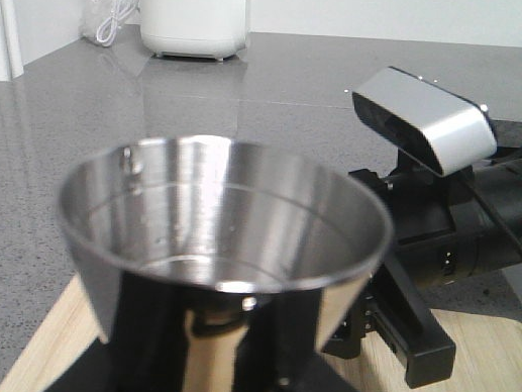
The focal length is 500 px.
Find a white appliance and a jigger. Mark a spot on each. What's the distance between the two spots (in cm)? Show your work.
White appliance: at (195, 10), depth ≈ 89.0 cm
Jigger: at (224, 253), depth ≈ 9.9 cm
Gap across the image ≈ 33.5 cm
Depth gap = 89.0 − 9.9 = 79.1 cm
Distance = √(gap across the image² + depth gap²) = √(33.5² + 79.1²) = 85.9 cm
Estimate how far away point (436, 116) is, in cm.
20.4
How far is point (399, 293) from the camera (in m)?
0.22
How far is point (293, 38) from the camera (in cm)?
118.3
